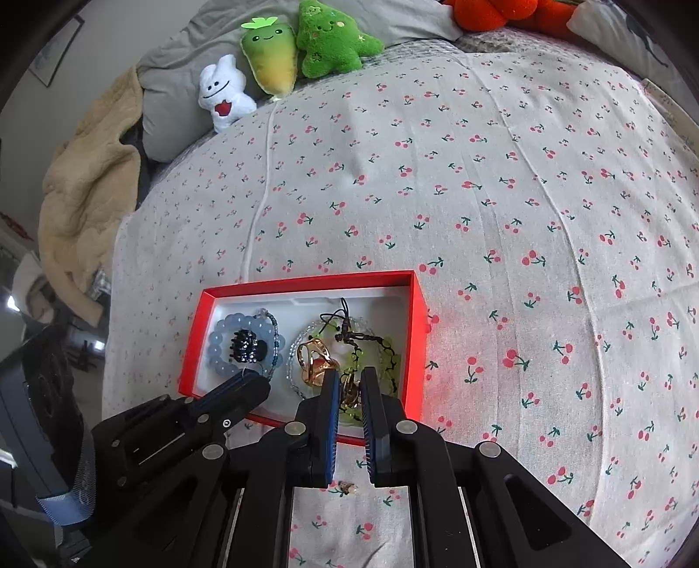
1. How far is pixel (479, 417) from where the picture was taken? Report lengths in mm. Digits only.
141
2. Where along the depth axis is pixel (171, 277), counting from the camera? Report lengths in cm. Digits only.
32.6
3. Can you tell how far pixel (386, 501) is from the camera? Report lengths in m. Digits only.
0.143
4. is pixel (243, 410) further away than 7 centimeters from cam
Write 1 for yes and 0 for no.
1
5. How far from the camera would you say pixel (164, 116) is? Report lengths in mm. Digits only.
445
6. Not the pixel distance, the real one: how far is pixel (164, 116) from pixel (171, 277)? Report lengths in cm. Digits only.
52.9
